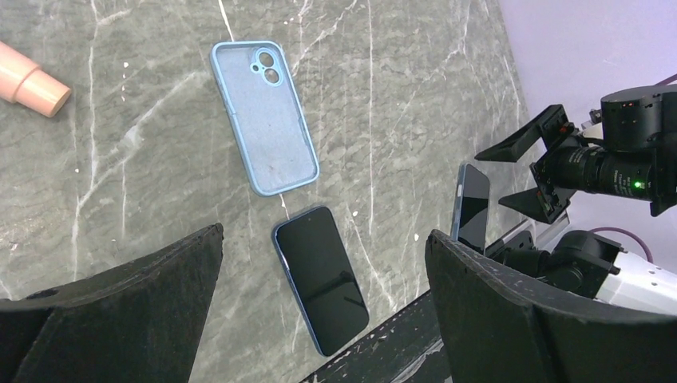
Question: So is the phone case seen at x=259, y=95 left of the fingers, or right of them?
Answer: left

